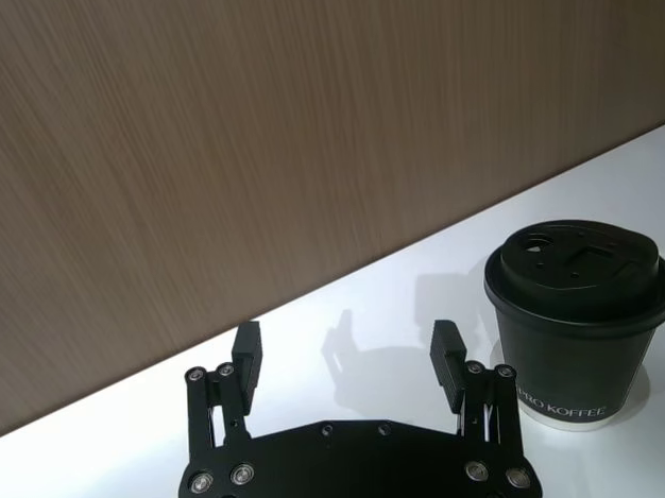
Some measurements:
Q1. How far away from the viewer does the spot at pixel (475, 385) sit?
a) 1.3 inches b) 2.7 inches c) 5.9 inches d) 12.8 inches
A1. c

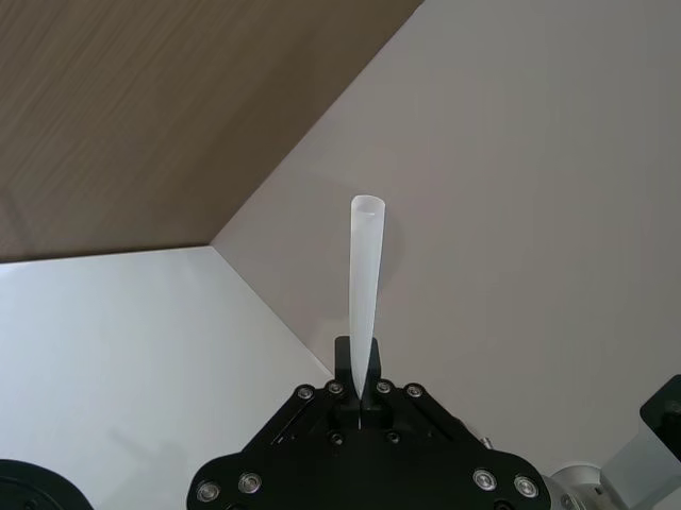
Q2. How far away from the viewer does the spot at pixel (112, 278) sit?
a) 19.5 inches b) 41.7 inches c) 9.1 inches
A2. a

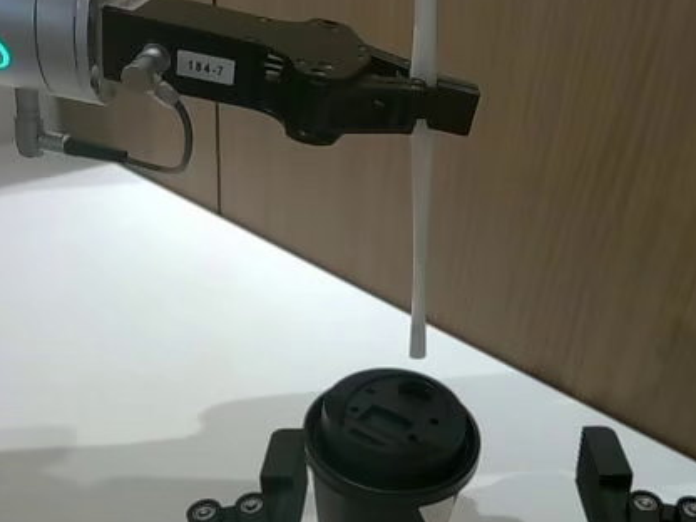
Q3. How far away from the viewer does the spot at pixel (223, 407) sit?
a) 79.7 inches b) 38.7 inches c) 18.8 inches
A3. c

